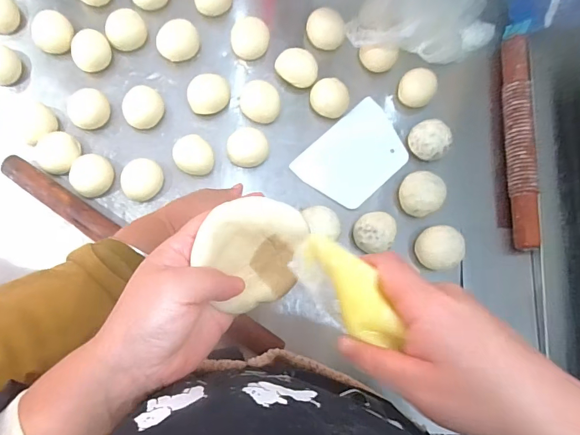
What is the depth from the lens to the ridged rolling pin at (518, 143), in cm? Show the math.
Edge pixels: (512, 36), (527, 251)
True size across the line of sight: about 28.7 cm
Apparent size = sqrt((527 - 512)^2 + (251 - 36)^2) = 216 px
Focal length: about 420 px
Distance from the camera = focal length * true size / apparent size = 420 * 28.7 / 216 = 55.8 cm
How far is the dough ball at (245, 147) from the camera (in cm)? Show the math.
Edge pixels: (226, 146), (269, 146)
True size across the line of sight: about 5.7 cm
Apparent size = 269 - 226 = 43 px
Distance from the camera = focal length * true size / apparent size = 420 * 5.7 / 43 = 55.7 cm
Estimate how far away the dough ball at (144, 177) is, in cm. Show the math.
Edge pixels: (119, 179), (164, 179)
True size across the line of sight: about 5.7 cm
Apparent size = 164 - 119 = 45 px
Distance from the camera = focal length * true size / apparent size = 420 * 5.7 / 45 = 53.2 cm
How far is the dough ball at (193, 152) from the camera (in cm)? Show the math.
Edge pixels: (172, 156), (214, 156)
True size across the line of sight: about 5.6 cm
Apparent size = 214 - 172 = 42 px
Distance from the camera = focal length * true size / apparent size = 420 * 5.6 / 42 = 56.0 cm
